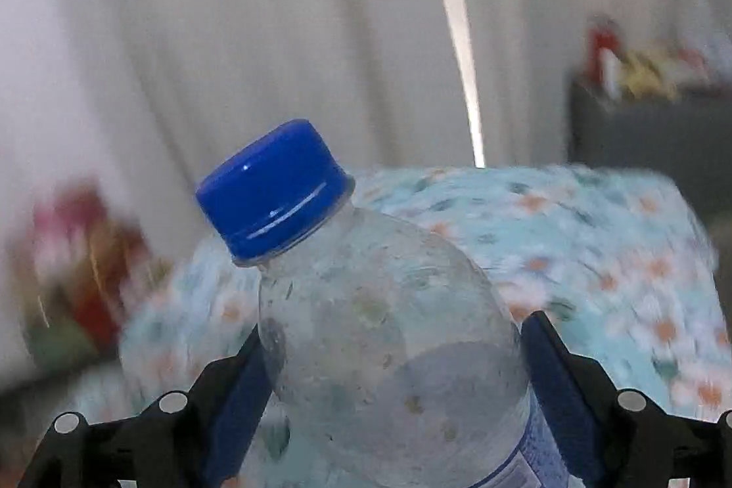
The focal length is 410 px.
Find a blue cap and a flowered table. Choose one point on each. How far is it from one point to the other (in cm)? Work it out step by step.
Blue cap: at (273, 188), depth ≈ 8.0 cm
Flowered table: at (602, 234), depth ≈ 37.5 cm
Gap across the image ≈ 23.2 cm
Depth gap = 37.5 - 8.0 = 29.5 cm
Distance = √(gap across the image² + depth gap²) = √(23.2² + 29.5²) = 37.5 cm
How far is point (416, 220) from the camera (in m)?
0.450
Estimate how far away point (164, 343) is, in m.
0.369
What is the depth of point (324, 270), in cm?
8.9
